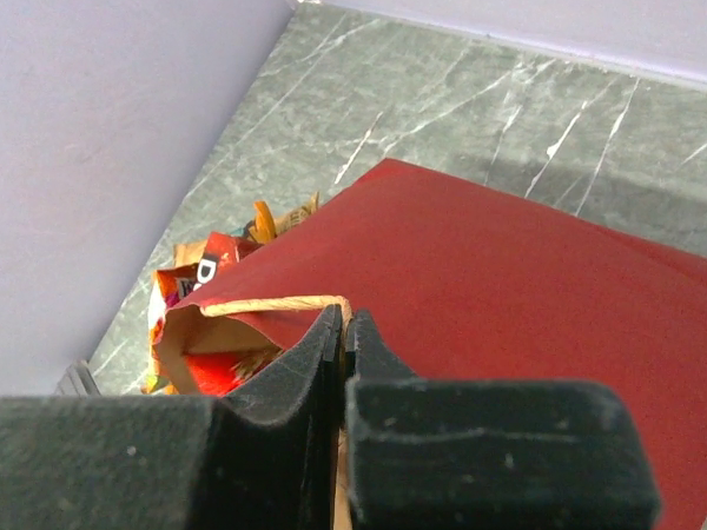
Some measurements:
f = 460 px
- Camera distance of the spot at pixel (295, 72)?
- About 27.2in.
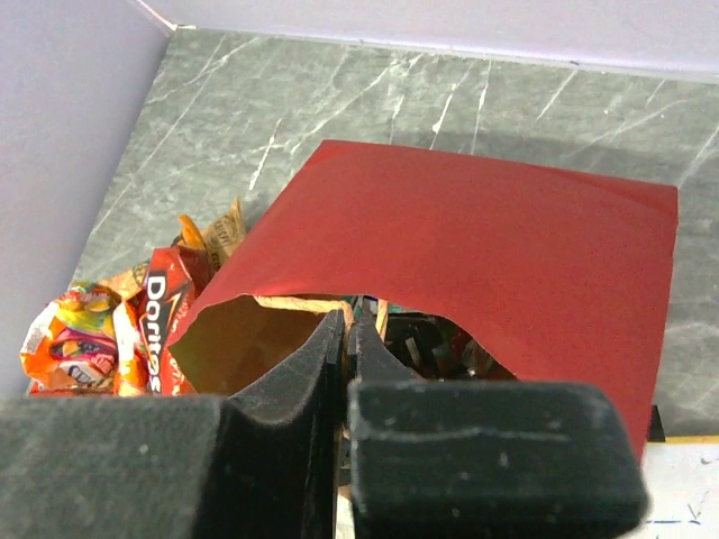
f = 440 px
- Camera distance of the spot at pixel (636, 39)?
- About 16.3in.
